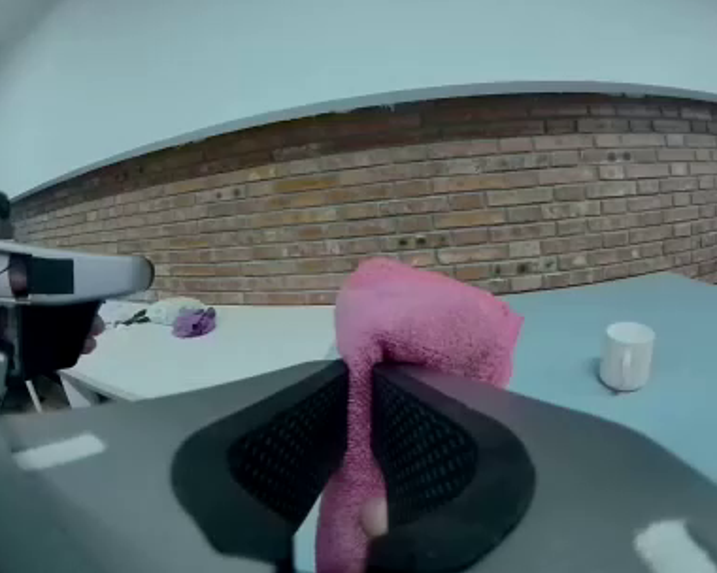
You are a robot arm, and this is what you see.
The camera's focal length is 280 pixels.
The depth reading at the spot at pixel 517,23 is 53.4 cm.
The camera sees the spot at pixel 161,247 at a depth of 107.2 cm.
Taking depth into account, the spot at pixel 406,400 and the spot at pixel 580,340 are 65.6 cm apart.
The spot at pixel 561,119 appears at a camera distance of 70.1 cm.
